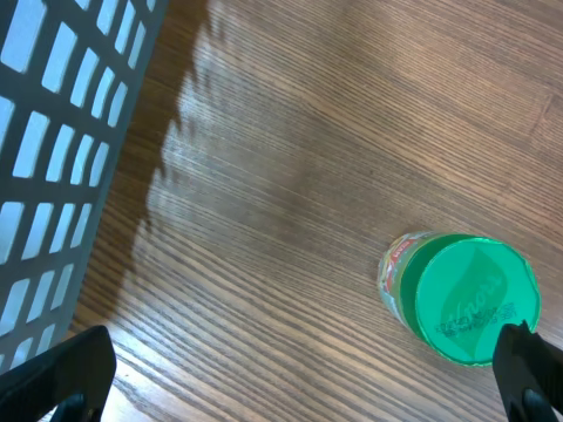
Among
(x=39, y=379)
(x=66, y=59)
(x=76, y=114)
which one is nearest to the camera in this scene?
(x=39, y=379)

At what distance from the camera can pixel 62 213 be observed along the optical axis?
0.654 feet

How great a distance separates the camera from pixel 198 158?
277mm

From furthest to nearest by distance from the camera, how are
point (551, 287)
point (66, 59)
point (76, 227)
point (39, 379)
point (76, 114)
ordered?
point (551, 287) > point (76, 227) > point (76, 114) > point (66, 59) > point (39, 379)

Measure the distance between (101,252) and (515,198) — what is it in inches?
11.92

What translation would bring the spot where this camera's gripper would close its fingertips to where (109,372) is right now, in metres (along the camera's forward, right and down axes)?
(0.003, -0.048, 0.006)

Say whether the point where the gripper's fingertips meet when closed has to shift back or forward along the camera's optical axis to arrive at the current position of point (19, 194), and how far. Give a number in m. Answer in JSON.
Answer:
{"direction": "forward", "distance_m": 0.064}

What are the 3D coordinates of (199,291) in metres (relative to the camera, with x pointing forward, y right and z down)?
(0.274, -0.057, 0.057)

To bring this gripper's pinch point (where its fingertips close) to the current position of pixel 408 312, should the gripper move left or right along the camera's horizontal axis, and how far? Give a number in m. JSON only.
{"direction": "right", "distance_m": 0.062}

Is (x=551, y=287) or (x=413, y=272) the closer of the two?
(x=413, y=272)

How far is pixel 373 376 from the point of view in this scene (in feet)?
0.883

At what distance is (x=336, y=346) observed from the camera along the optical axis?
27.0 cm

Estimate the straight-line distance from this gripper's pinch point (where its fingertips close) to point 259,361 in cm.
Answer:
19.3

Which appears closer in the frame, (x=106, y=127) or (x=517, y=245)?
(x=106, y=127)

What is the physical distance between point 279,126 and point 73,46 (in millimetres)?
141

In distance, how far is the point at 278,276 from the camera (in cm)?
27.3

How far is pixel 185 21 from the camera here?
28.1 cm

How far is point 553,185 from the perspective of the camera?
0.882 ft

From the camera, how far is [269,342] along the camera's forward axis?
0.272 m

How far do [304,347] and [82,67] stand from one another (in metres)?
0.216

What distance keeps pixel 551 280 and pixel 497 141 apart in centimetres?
11.1

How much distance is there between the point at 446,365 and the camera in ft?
0.877

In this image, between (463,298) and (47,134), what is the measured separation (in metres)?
0.206

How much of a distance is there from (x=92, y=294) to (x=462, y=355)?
243 mm

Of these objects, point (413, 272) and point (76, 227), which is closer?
point (413, 272)

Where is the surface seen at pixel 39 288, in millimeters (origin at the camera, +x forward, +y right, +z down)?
(198, -121, 39)

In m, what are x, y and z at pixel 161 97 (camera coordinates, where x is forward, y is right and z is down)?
(0.279, -0.086, -0.081)
